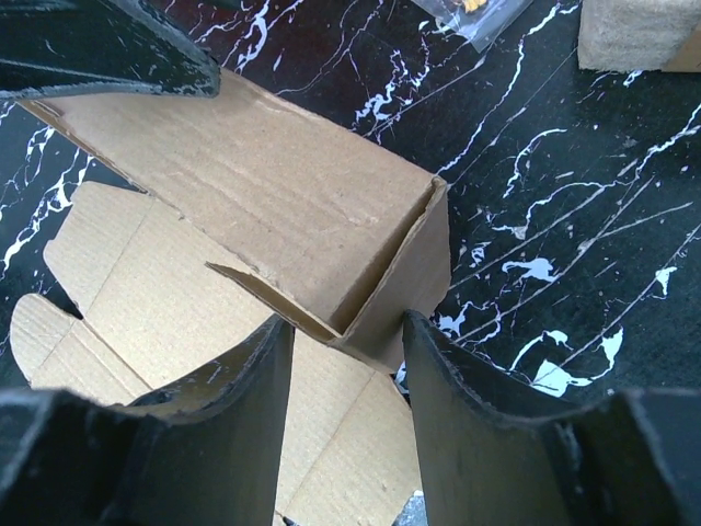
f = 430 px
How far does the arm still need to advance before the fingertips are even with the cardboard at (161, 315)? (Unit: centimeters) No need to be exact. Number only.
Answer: 6
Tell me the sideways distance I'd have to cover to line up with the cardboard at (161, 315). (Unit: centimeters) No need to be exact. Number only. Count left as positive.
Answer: 11
